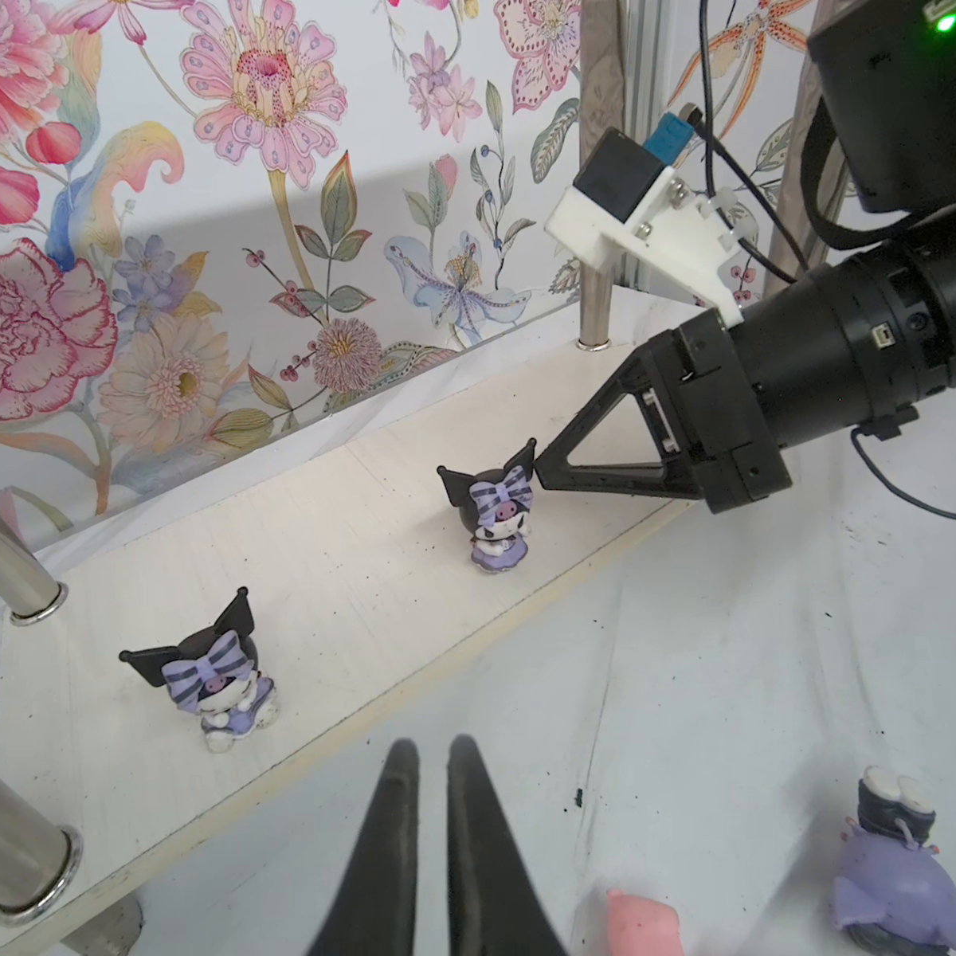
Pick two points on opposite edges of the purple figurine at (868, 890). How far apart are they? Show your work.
Real span ≈ 4.4 cm
Opposite edges: (831, 908), (936, 860)
Apparent span = √((936 − 831)² + (908 − 860)²) = 115 px
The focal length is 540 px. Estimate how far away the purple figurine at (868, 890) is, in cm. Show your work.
Depth = focal length × real span / apparent span = 540 × 4.4 / 115 = 20.7 cm
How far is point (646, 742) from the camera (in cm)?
28.0
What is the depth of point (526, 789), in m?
0.270
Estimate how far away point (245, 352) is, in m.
0.568
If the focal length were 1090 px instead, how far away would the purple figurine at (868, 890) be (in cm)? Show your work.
Depth = focal length × real span / apparent span = 1090 × 4.4 / 115 = 41.7 cm
